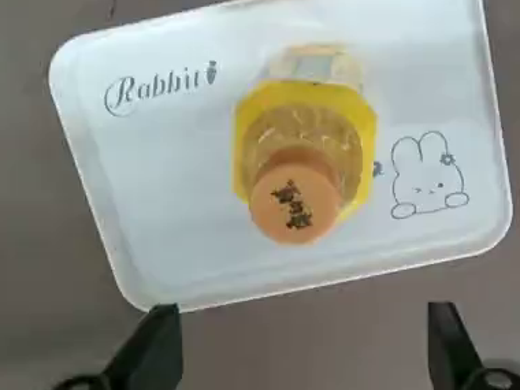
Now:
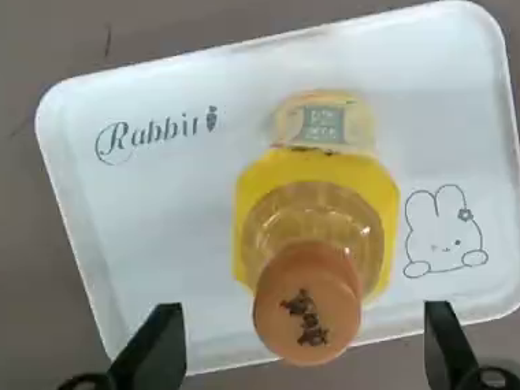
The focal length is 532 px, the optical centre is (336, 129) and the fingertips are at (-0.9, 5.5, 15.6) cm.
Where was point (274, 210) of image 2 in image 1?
[267, 126]
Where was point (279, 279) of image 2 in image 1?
[270, 174]
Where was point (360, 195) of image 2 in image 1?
[343, 116]
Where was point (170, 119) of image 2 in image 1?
[173, 73]
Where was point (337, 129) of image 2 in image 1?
[325, 69]
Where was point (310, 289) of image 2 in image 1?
[296, 180]
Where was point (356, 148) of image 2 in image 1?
[341, 82]
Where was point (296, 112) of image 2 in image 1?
[289, 60]
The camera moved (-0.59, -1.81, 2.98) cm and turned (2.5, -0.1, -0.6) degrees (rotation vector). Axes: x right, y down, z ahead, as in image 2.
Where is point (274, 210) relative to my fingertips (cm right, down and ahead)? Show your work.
In image 1: (267, 126)
Lens distortion: small
Corrected for the turn = (267, 126) rotated by (-2.5, 0.1, 0.6) degrees = (268, 149)
Disparity in y = 149 − 210 = -61 px
Pixels from centre = 149 − 129 = 20 px
Depth = (focal length × move down − pixels from centre × move ahead) ÷ disparity = (532 × (-1.81) − 20 × 2.98) ÷ (-61) = (-962.92 − 59.6) ÷ (-61) = -1022.52 ÷ (-61) = 16.8 cm
Right of the camera = (x − centre x) × depth ÷ focal length = (274 − 336) × 16.8 ÷ 532 = -2.0 cm
Down from the camera = (y − centre y) × depth ÷ focal length = (210 − 129) × 16.8 ÷ 532 = 2.6 cm
Offset = (right, down, depth) − fingertips = (-2.0, 2.6, 16.8) − (-0.9, 5.5, 15.6) = (-1.1, -2.9, 1.2) cm
Would the fingertips close on that exact spot? no
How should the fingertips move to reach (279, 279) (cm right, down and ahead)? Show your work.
In image 1: (270, 174)
Lens distortion: small
Corrected for the turn = (270, 174) rotated by (-2.5, 0.1, 0.6) degrees = (270, 197)
Disparity in y = 197 − 279 = -82 px
Pixels from centre = 197 − 129 = 68 px
Depth = (focal length × move down − pixels from centre × move ahead) ÷ disparity = (532 × (-1.81) − 68 × 2.98) ÷ (-82) = (-962.92 − 202.64) ÷ (-82) = -1165.56 ÷ (-82) = 14.2 cm
Right of the camera = (x − centre x) × depth ÷ focal length = (279 − 336) × 14.2 ÷ 532 = -1.5 cm
Down from the camera = (y − centre y) × depth ÷ focal length = (279 − 129) × 14.2 ÷ 532 = 4.0 cm
Offset = (right, down, depth) − fingertips = (-1.5, 4.0, 14.2) − (-0.9, 5.5, 15.6) = (-0.6, -1.5, -1.4) cm
Would the fingertips close on that exact spot? maybe
